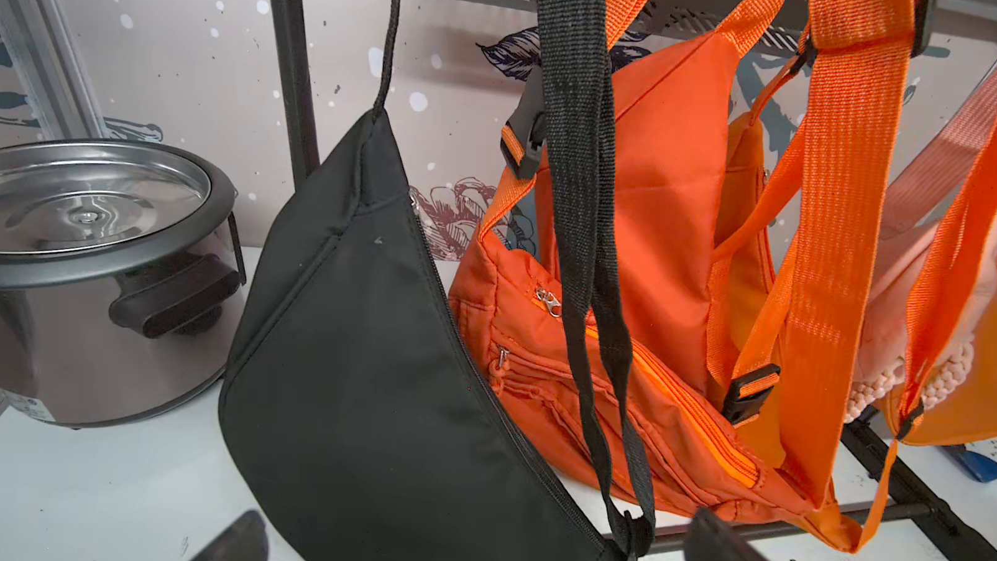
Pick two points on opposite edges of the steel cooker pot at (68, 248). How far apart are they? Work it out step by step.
True size ≈ 22.6 cm
Opposite edges: (54, 142), (71, 425)
Apparent size = √((71 − 54)² + (425 − 142)²) = 284 px
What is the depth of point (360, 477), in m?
0.244
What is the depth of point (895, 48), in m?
0.172
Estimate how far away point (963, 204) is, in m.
0.235
